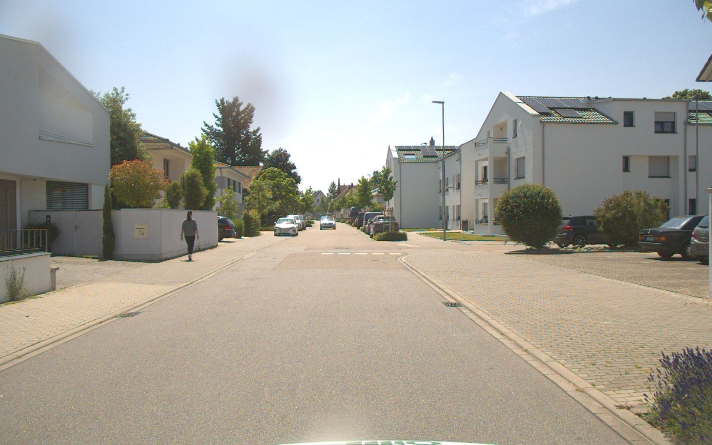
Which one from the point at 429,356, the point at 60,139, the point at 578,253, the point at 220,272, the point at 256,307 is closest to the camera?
the point at 429,356

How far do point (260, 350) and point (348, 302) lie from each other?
3.96m

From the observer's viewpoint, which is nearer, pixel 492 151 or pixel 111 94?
pixel 111 94

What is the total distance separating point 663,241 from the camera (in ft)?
61.7

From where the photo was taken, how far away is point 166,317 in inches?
381

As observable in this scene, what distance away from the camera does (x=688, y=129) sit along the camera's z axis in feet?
136

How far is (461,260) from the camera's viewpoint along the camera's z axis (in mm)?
20191

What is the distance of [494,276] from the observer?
1514 centimetres

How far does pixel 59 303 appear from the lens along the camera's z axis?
11186 mm

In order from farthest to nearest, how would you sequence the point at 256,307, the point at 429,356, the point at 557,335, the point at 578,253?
1. the point at 578,253
2. the point at 256,307
3. the point at 557,335
4. the point at 429,356

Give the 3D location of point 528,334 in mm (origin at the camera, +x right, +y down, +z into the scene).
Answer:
(2197, 1456, 7909)

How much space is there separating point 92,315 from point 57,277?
22.1ft

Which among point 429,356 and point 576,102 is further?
point 576,102

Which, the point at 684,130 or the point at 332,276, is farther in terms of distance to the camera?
the point at 684,130

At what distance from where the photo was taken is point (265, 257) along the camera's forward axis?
23.6 metres

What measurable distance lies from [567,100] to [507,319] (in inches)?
1516

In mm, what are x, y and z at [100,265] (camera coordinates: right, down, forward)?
(-8308, 1410, 19059)

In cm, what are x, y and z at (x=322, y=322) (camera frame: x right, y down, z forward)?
(-58, 145, 880)

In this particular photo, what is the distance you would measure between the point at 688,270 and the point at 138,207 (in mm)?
19852

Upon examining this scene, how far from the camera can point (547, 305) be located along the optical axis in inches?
401

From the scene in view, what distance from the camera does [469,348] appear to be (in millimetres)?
7142

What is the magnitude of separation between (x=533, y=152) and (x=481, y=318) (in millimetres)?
32503

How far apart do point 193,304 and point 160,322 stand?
1.92 metres
